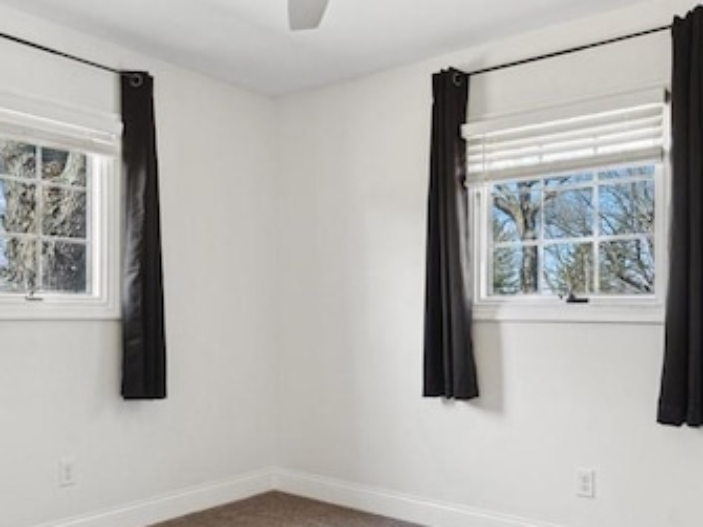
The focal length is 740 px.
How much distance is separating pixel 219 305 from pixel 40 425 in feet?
4.10

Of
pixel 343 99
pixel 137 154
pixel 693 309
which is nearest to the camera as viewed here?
pixel 693 309

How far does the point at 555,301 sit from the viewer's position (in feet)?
11.5

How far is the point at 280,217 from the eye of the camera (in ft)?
15.1

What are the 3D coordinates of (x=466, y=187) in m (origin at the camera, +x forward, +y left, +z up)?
(3.74, -0.57, 0.37)

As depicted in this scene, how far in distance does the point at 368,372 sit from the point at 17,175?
81.1 inches

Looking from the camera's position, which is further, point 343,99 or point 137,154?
point 343,99

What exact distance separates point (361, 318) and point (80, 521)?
1796 millimetres

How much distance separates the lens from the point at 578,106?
134 inches

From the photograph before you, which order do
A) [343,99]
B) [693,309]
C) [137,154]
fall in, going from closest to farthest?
1. [693,309]
2. [137,154]
3. [343,99]

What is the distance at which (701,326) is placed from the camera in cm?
295

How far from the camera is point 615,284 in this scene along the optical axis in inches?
135

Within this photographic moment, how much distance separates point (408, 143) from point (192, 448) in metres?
2.03

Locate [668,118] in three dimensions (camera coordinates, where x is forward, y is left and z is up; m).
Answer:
(3.19, -1.31, 0.60)

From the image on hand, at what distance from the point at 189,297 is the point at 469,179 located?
1.62 metres

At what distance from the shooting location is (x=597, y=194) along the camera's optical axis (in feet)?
11.5

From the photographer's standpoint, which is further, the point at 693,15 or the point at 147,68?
the point at 147,68

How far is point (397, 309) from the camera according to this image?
159 inches

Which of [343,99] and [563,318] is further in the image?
[343,99]

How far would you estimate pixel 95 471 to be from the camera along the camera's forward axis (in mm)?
3500

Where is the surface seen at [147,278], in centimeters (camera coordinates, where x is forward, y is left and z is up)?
(362, 101, -7)

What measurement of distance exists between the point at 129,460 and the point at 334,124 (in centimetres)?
219

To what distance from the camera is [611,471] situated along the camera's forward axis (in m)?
3.27
